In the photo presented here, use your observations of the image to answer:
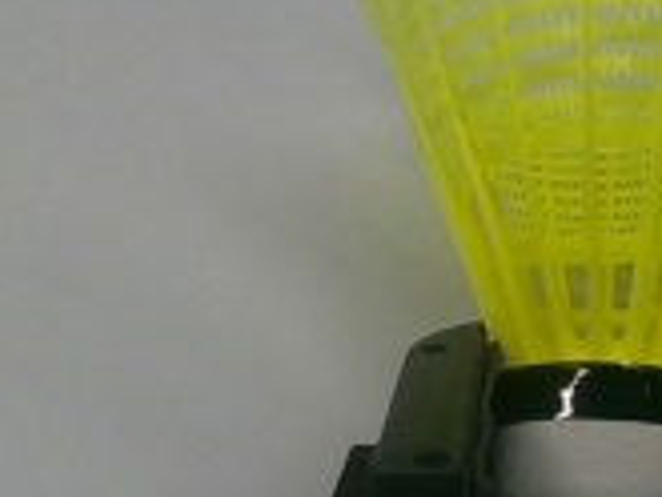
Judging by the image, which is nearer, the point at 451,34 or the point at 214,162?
the point at 451,34

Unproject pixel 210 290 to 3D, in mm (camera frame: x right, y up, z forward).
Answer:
(-17, -6, 134)

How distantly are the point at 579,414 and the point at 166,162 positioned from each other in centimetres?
9.4

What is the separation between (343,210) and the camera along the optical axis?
13.9 cm

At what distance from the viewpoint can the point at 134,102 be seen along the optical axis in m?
0.158

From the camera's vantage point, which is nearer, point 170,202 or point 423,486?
point 423,486

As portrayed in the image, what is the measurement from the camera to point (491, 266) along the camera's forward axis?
85 millimetres

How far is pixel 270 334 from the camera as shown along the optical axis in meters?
0.128

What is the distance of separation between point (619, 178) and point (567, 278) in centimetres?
1.0

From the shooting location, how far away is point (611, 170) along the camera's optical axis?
76 mm

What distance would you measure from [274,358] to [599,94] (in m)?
0.066

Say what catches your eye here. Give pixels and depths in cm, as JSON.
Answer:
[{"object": "held shuttlecock", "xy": [607, 142], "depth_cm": 7.6}]

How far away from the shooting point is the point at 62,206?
14.6cm

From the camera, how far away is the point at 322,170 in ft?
0.474

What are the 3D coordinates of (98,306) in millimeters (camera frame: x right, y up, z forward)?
(-32, -9, 135)

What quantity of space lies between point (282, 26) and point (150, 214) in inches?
1.77

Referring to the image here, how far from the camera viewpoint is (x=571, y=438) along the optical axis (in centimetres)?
7.2

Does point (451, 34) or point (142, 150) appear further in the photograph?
point (142, 150)
